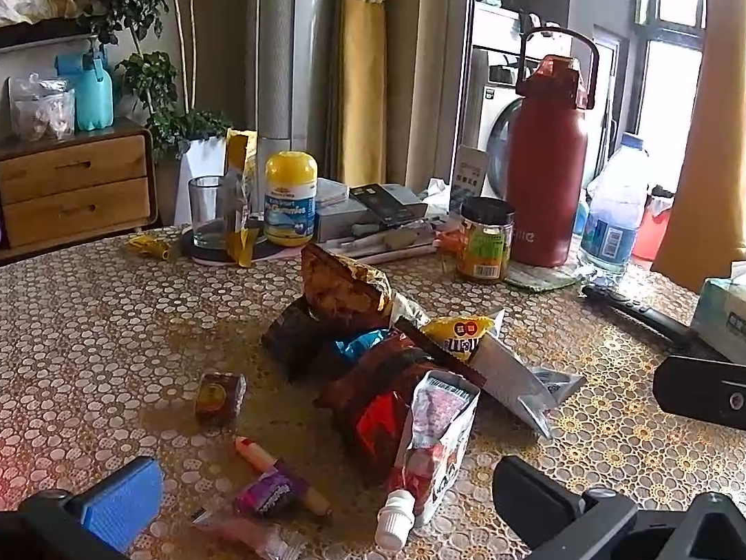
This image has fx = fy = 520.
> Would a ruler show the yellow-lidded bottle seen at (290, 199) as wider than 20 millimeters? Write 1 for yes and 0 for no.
1
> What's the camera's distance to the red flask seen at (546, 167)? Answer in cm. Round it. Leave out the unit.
55
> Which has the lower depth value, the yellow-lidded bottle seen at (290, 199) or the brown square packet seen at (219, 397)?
brown square packet
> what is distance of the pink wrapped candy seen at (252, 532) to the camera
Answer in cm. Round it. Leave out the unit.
26
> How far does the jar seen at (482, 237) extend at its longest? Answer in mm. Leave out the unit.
94
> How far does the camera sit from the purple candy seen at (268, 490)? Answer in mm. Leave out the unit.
281
